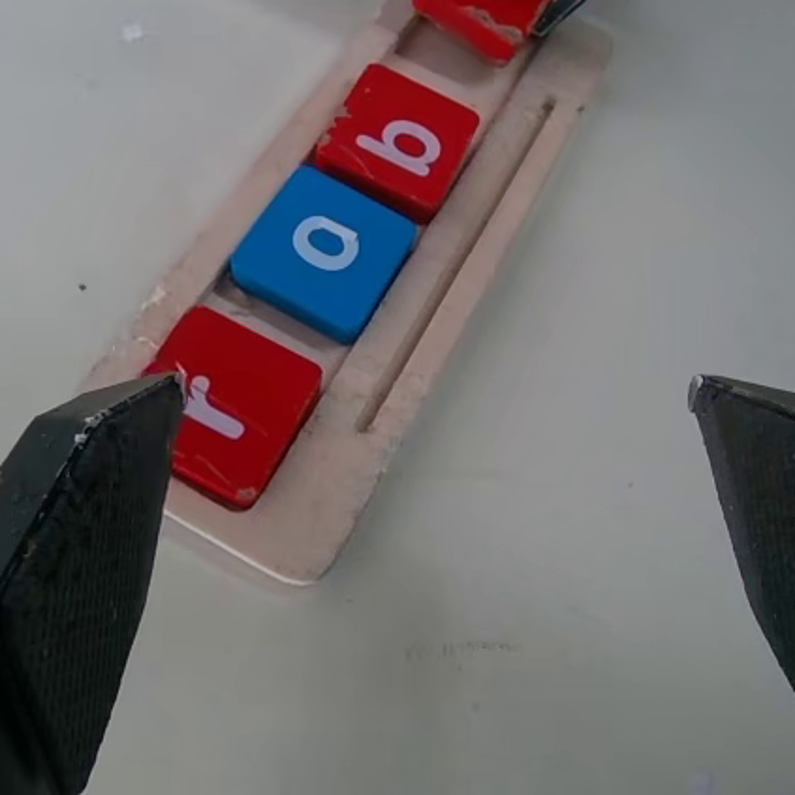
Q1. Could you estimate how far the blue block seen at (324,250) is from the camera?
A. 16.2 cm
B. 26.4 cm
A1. A

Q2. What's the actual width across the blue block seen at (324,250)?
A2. 3.2 cm

